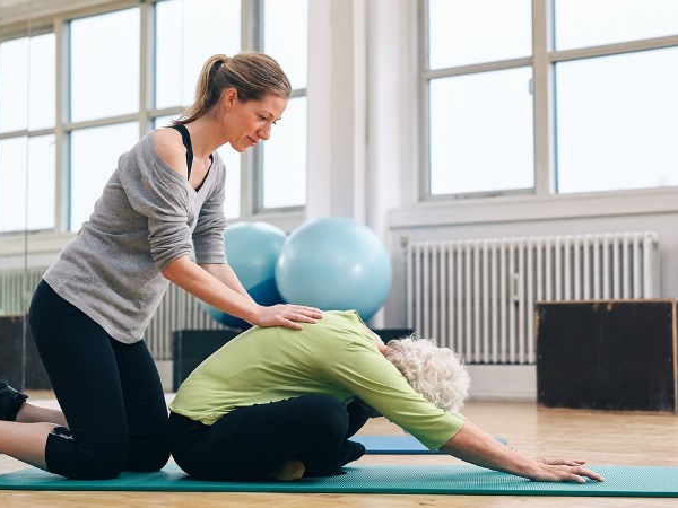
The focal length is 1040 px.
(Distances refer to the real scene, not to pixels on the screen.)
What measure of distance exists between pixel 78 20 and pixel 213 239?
289 cm

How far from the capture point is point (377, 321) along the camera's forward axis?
5.81 m

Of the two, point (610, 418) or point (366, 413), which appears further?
point (610, 418)

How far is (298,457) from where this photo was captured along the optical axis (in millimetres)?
2279

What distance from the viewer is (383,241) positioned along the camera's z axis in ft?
19.4

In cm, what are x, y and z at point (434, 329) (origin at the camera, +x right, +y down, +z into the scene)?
(52, 41, 570)

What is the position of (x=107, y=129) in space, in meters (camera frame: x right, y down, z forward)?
(-1.17, -0.64, 5.36)

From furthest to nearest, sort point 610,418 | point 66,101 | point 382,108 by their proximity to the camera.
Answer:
1. point 382,108
2. point 66,101
3. point 610,418

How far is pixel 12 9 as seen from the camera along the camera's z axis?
475 cm

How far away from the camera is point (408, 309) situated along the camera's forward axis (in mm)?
5788

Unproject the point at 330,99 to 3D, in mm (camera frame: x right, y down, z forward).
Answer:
(-48, -881, 5956)

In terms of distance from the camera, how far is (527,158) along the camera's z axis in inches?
228

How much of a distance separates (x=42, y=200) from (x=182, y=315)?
1.19m

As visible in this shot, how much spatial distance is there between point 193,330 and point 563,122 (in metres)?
2.31

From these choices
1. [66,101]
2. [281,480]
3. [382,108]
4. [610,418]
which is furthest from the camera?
[382,108]

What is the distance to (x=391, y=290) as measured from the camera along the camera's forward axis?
588 centimetres

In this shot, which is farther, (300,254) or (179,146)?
(300,254)

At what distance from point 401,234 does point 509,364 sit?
0.98 metres

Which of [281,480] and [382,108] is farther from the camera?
[382,108]

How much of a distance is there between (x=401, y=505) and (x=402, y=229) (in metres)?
3.97

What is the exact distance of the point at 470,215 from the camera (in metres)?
5.71

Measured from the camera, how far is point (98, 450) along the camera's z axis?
7.57ft

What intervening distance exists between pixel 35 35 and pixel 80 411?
297 centimetres
